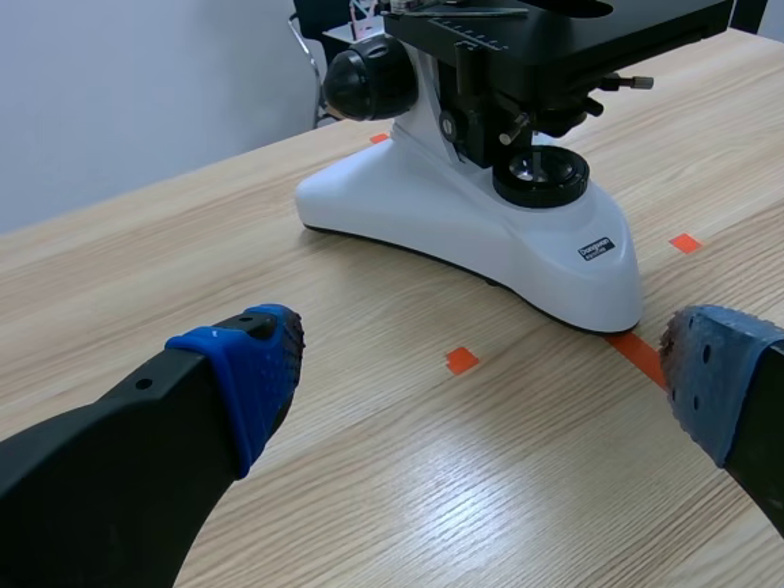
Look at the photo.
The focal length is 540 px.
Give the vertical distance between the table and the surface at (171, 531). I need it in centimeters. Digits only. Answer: 19.7
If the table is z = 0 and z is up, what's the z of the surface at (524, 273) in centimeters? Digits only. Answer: 3.7
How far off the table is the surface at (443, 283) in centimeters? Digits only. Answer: 0.0
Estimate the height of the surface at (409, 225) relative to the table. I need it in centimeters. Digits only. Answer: 3.8
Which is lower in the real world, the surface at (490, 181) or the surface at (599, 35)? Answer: surface at (490, 181)
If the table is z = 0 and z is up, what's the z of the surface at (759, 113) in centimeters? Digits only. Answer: 0.0
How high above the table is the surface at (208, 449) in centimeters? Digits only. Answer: 19.8
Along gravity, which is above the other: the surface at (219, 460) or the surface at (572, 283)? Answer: surface at (219, 460)
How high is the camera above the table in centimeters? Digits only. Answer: 27.6
